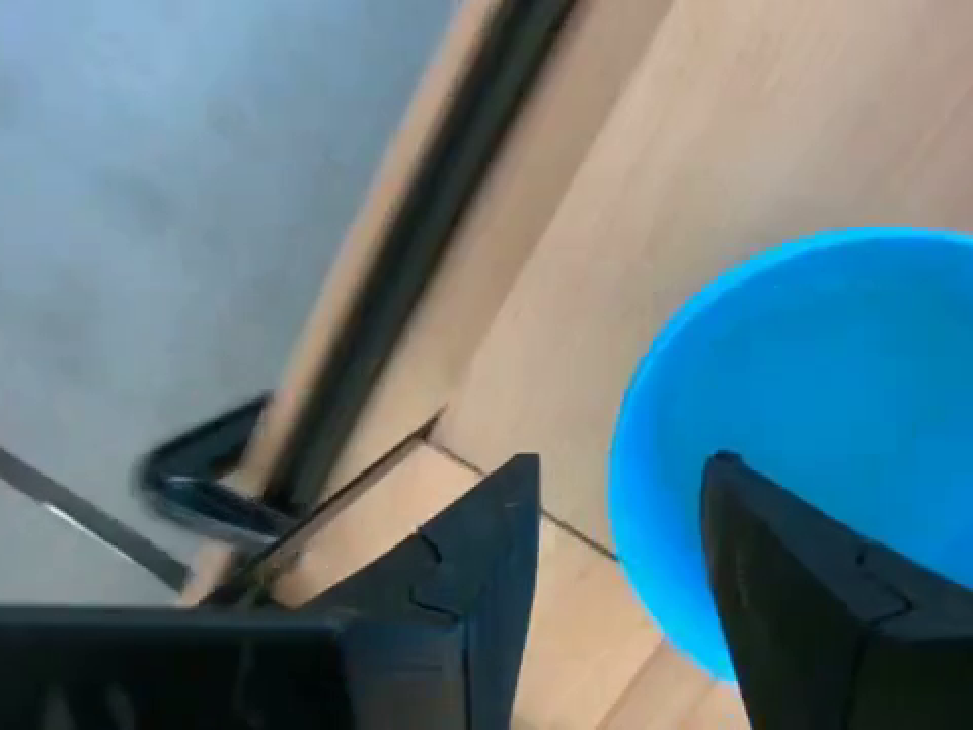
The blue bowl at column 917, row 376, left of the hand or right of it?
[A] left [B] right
B
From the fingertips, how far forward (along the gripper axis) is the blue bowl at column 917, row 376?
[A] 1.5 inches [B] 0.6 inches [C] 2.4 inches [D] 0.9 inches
C
